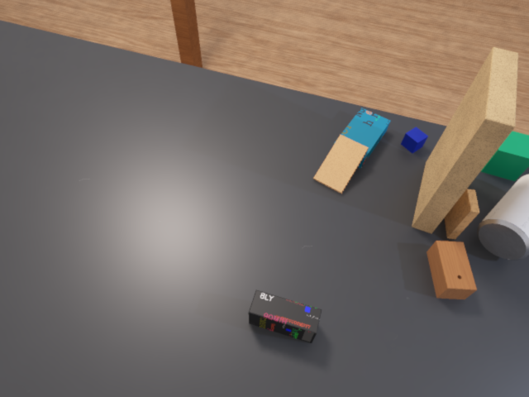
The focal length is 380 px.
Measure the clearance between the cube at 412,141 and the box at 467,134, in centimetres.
3 cm
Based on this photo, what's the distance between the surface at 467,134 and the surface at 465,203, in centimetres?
11 cm
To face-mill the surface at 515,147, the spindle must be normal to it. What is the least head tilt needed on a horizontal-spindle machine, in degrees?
90 deg
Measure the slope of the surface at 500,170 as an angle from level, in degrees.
90 deg
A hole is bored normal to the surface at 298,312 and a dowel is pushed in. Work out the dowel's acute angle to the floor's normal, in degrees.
0 deg
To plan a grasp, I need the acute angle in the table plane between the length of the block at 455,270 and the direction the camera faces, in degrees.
0 deg
